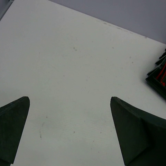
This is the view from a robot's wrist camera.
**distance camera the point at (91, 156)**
approximately 37.9 cm

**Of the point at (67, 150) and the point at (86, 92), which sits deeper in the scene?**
the point at (86, 92)

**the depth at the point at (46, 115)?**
approximately 39.1 cm

